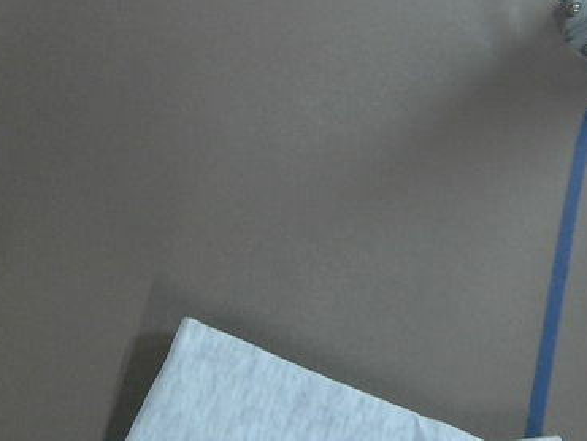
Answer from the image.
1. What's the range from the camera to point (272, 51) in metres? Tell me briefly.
Around 0.323 m.
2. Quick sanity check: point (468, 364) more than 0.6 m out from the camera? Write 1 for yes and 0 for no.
0
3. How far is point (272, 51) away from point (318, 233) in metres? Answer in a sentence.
They're about 0.084 m apart.
